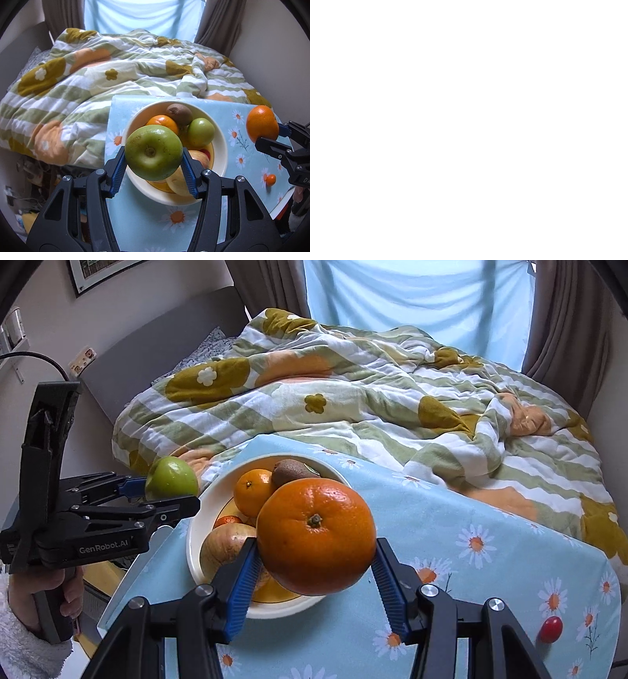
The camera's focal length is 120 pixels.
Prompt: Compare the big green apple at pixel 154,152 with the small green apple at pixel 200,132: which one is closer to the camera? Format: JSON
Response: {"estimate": "big green apple"}

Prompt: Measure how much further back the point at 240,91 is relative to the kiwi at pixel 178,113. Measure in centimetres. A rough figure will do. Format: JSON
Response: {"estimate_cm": 41}

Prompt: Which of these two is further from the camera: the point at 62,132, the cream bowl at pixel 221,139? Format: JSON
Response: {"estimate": "point at 62,132"}

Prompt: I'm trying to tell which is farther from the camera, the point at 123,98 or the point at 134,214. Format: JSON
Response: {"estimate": "point at 123,98"}

